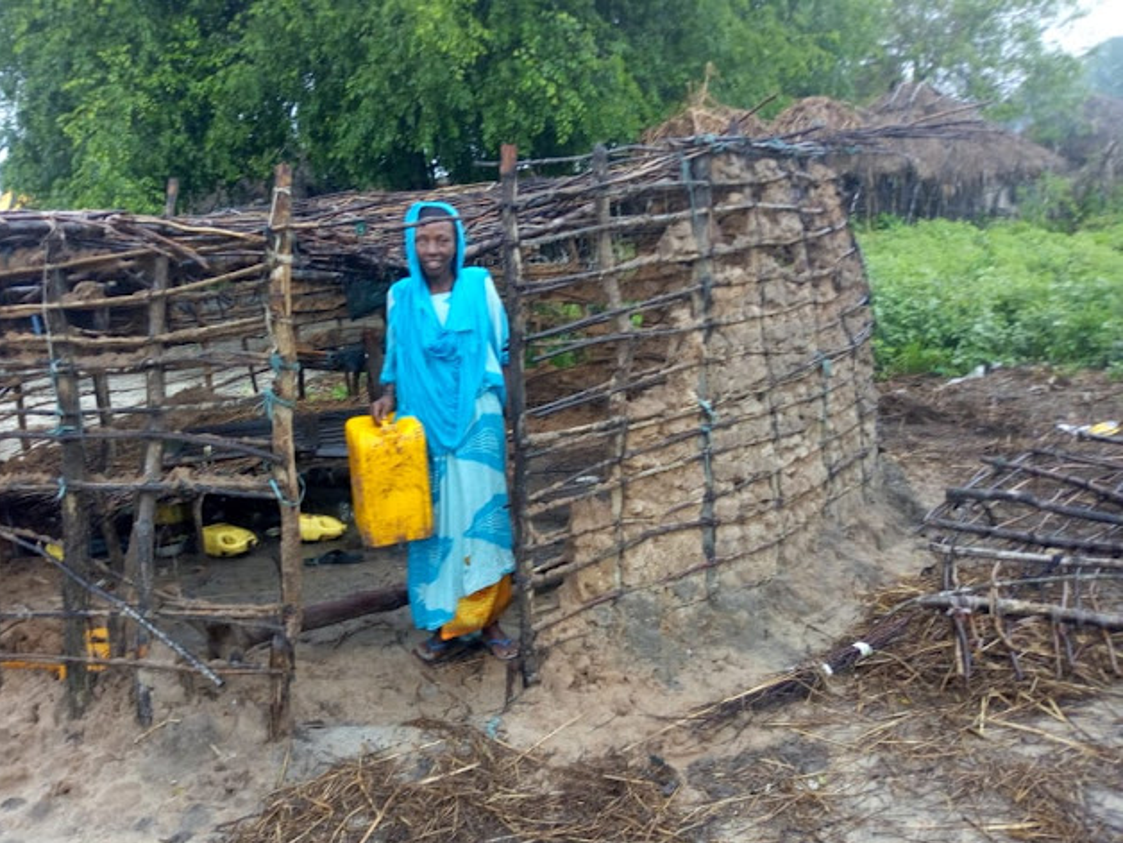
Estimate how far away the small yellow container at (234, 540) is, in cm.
688.7
